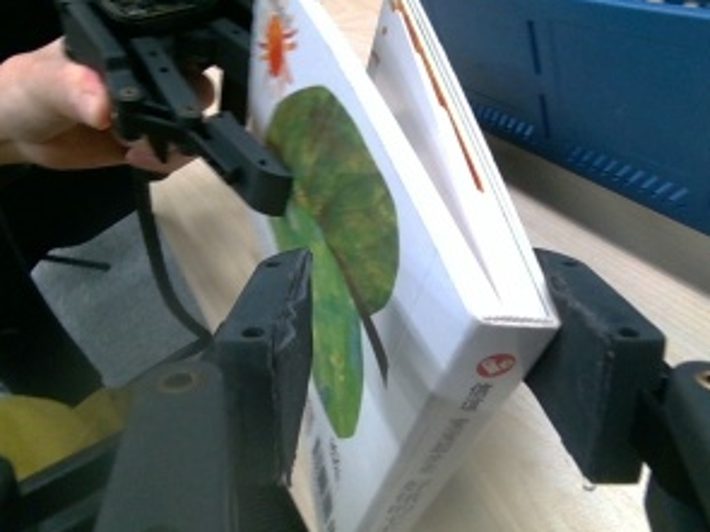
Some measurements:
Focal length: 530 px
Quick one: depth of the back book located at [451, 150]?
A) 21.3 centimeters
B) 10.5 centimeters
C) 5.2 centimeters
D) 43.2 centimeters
B) 10.5 centimeters
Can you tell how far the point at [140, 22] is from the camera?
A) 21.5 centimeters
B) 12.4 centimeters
A) 21.5 centimeters
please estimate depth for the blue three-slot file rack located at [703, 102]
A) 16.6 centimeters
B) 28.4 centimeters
A) 16.6 centimeters
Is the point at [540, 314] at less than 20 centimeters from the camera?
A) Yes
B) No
A) Yes
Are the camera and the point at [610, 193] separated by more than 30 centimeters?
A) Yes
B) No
B) No
